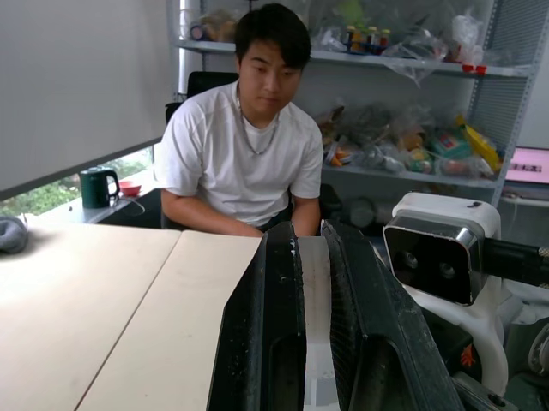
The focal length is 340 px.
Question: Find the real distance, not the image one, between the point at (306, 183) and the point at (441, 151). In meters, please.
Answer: 0.926m

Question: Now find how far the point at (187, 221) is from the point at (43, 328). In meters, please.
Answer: 0.526m

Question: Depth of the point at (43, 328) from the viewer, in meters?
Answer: 0.388m

